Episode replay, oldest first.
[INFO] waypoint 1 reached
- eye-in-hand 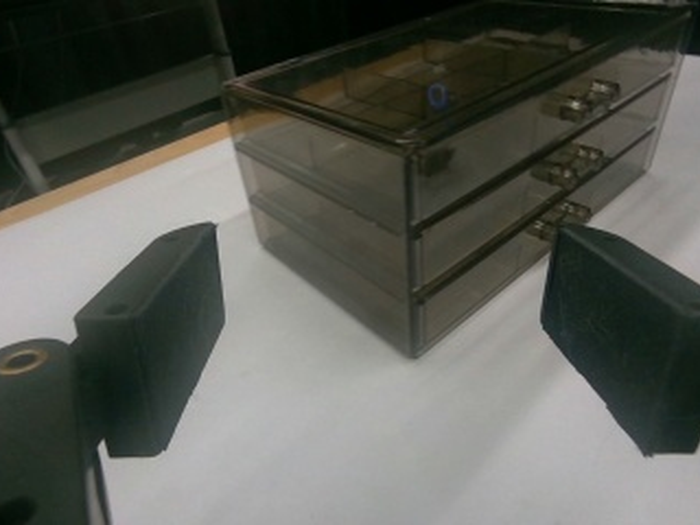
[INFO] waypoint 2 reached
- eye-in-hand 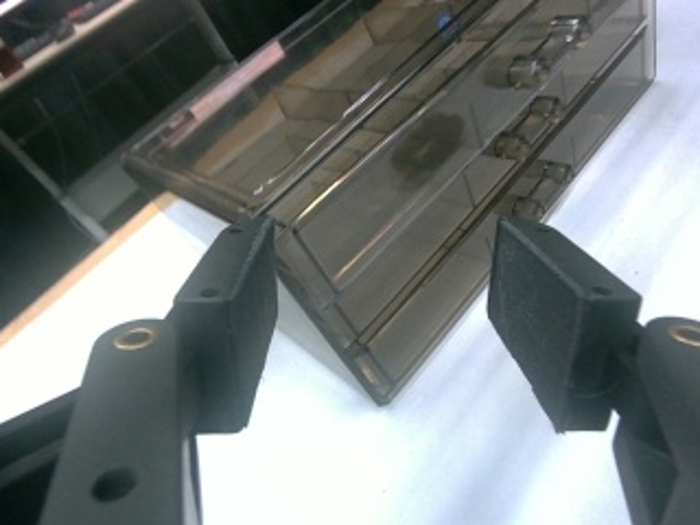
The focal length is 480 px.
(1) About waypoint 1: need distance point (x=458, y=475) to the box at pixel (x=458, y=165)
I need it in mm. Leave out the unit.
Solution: 116
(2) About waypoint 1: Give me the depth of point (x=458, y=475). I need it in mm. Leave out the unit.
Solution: 176
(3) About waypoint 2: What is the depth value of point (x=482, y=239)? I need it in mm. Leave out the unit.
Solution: 201
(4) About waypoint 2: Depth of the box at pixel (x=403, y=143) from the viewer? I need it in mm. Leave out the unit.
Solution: 157
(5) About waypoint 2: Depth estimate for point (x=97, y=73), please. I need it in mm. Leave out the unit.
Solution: 1724
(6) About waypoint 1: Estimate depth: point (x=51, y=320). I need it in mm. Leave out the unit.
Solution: 266
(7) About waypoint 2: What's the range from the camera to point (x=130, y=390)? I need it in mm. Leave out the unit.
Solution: 63
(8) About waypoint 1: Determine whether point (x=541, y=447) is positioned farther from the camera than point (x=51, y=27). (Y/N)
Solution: N
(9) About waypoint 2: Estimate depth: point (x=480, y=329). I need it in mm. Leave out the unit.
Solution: 202
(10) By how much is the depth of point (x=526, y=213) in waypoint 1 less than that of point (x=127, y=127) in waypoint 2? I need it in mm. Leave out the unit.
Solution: 1605
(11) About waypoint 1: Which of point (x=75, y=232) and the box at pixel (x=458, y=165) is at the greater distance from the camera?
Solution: point (x=75, y=232)
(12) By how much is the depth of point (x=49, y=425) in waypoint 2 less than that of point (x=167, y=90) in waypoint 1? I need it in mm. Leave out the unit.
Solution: 1646
